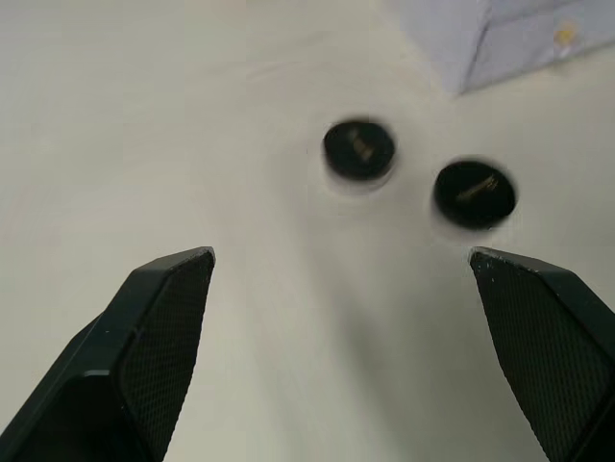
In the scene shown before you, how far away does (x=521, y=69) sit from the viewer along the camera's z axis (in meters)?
0.308

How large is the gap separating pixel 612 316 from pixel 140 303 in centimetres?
8.1

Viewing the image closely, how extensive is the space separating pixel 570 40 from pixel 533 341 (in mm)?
326

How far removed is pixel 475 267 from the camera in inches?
3.91

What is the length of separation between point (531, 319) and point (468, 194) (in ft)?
0.598

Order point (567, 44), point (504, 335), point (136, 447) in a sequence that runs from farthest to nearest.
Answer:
point (567, 44), point (504, 335), point (136, 447)

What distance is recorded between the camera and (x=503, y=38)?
0.270m

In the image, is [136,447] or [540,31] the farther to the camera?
[540,31]

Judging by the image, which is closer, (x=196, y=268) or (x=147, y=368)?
(x=147, y=368)

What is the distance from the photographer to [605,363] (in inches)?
2.26

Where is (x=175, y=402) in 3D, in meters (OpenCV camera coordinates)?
(-0.026, 0.034, 0.073)

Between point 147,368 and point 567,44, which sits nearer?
point 147,368

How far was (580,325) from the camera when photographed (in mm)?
62

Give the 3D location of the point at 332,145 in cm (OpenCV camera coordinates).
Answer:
(1.8, -6.1, 27.4)

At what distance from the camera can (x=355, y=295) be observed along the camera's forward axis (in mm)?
239

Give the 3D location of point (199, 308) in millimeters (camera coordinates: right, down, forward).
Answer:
(-25, 18, 89)

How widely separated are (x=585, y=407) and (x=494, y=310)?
3.0 centimetres

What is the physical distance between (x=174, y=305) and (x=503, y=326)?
7.2 cm

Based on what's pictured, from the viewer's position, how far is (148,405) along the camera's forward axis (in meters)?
0.063

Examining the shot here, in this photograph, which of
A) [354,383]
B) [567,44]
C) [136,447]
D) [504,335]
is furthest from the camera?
[567,44]

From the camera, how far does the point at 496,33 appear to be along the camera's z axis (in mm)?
264

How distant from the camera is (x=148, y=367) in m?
0.063

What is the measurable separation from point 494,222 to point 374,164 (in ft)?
0.285
